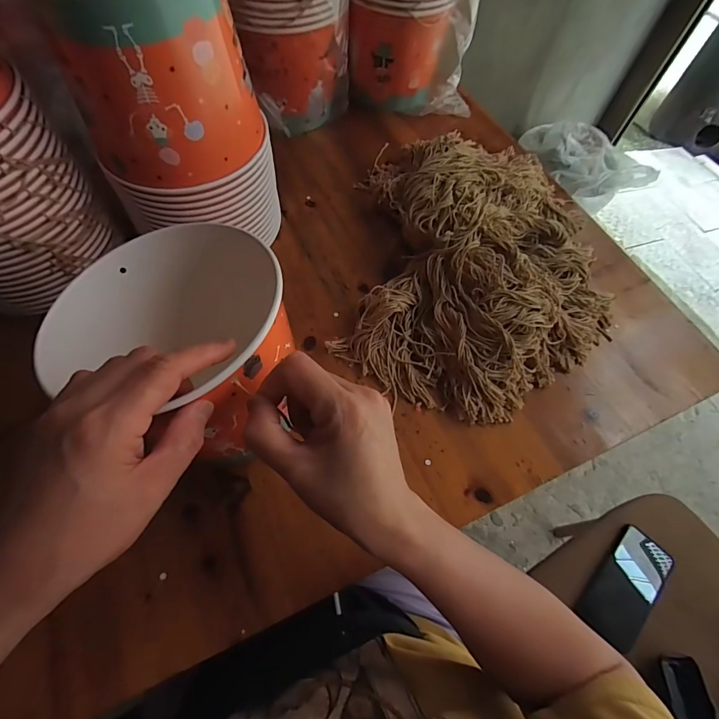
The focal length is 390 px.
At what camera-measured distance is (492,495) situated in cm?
35.6

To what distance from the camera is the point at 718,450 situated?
1.07m

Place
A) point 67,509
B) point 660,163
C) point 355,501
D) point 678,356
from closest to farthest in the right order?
point 67,509 → point 355,501 → point 678,356 → point 660,163

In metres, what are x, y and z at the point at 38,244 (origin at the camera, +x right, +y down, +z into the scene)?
(-0.287, -0.103, 0.351)

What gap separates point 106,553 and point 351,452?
12.2 centimetres

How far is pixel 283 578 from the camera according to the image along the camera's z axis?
324 millimetres

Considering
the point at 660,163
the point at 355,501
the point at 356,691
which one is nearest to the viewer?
the point at 355,501

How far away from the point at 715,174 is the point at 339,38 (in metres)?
2.20

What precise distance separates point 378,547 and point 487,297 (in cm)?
25.5

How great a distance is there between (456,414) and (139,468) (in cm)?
28.4

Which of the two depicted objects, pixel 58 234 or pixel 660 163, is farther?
pixel 660 163

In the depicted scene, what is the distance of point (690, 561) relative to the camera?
0.58 m

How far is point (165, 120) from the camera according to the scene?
0.997 ft

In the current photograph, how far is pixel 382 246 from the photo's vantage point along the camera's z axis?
1.578ft

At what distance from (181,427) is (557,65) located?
1287 mm

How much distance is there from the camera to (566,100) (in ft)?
3.67

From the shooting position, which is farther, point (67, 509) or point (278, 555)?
point (278, 555)

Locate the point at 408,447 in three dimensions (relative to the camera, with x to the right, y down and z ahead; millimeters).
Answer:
(47, 84, 374)

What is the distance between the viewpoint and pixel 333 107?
57.7cm

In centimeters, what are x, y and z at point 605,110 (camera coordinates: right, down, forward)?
(76.0, -77.1, 121.4)

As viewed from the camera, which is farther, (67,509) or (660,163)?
(660,163)

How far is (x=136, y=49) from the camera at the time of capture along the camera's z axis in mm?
263

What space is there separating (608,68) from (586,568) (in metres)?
1.26
